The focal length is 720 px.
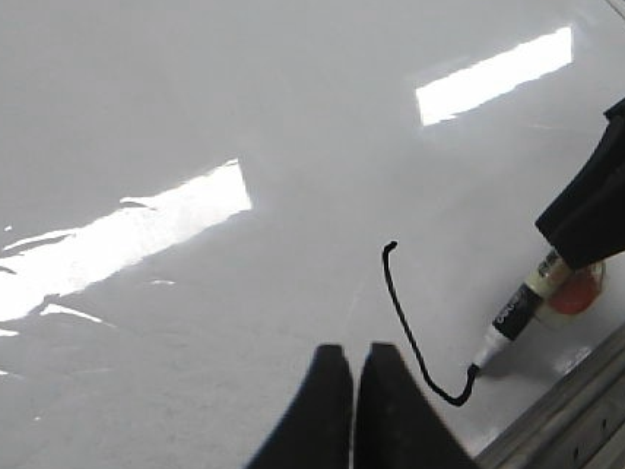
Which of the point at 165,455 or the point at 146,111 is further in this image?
the point at 146,111

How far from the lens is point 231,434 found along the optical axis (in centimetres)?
32.4

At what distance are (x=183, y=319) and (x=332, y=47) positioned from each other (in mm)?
211

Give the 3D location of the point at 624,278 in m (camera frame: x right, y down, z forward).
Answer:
(0.198, 0.028, 0.451)

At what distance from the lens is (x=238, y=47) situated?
0.429 meters

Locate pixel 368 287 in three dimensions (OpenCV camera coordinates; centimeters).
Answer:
(3.0, 2.8, 38.2)

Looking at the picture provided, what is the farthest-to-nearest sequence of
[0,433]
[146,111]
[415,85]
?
[415,85] > [146,111] > [0,433]

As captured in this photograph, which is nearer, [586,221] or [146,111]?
[586,221]

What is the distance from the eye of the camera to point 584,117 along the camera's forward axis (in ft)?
1.698

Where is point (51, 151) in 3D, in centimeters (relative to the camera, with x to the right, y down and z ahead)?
(-12.6, -4.1, 35.7)

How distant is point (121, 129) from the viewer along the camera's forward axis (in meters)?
0.375

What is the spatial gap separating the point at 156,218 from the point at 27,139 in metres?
0.072

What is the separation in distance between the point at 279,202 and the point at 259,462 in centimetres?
31.2

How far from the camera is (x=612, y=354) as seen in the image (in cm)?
40.9

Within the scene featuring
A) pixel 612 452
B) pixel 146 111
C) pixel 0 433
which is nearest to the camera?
pixel 0 433

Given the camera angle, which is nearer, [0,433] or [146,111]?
[0,433]

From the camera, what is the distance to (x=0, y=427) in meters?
0.296

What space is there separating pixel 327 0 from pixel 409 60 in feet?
0.224

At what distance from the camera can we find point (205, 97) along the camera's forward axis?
0.403 metres

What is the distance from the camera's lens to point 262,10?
0.450 metres

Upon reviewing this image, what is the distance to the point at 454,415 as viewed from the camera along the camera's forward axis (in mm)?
362

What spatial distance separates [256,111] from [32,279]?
153 millimetres

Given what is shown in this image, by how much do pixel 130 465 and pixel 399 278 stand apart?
0.164 meters
